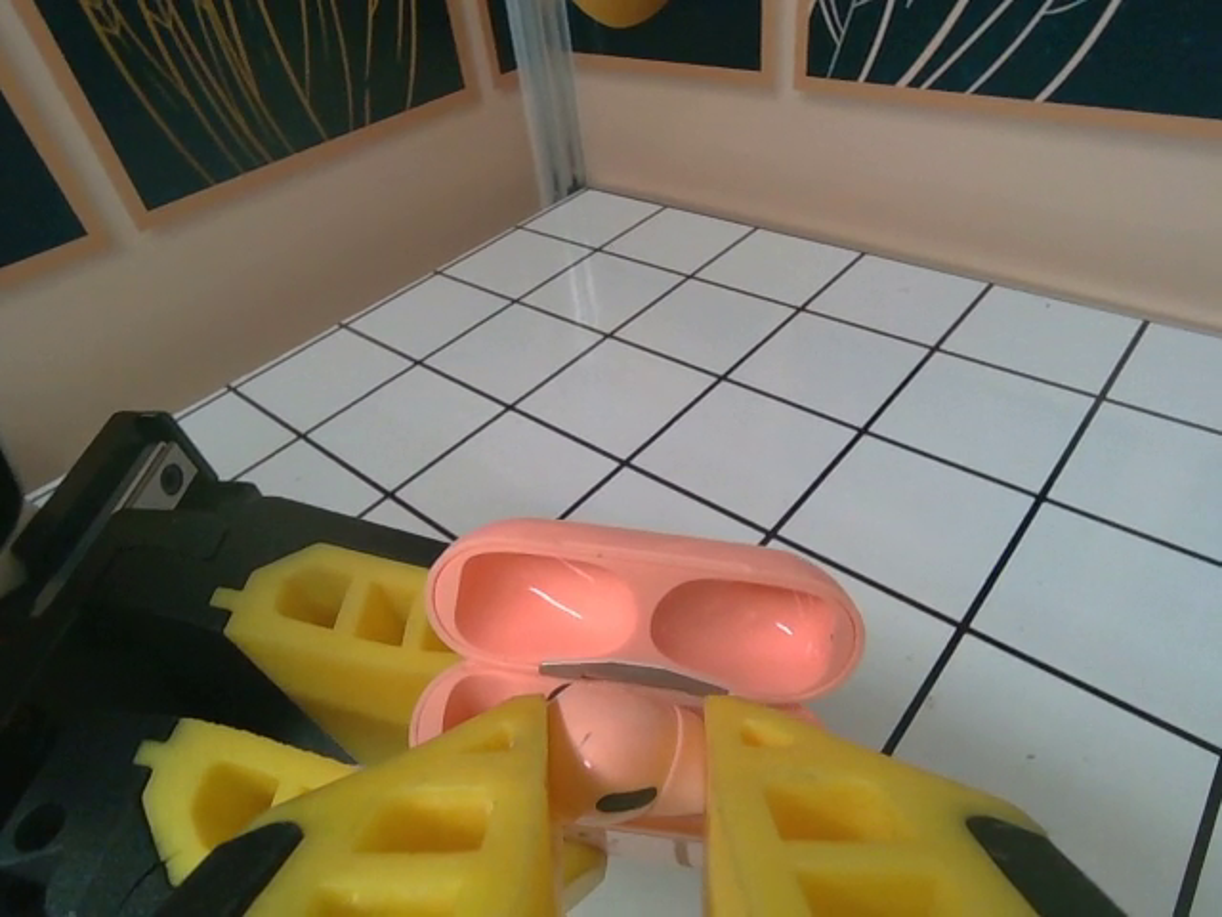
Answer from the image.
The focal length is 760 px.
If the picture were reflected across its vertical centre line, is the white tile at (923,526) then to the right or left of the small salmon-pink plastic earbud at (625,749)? left
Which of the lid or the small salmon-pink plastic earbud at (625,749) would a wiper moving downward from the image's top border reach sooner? the lid
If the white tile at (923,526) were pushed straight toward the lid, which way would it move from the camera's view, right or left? left
